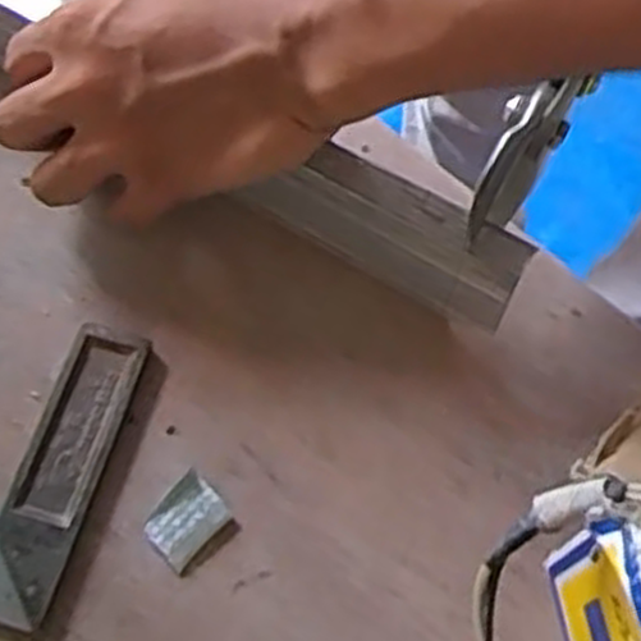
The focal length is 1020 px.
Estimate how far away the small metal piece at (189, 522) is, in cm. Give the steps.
Edges: (157, 553), (218, 492)
Real span ≈ 2.9 cm
Span in the image = sqrt((218 - 157)^2 + (553 - 492)^2) = 86 px
Depth = focal length * real span / span in the image = 1020 * 2.9 / 86 = 34.4 cm
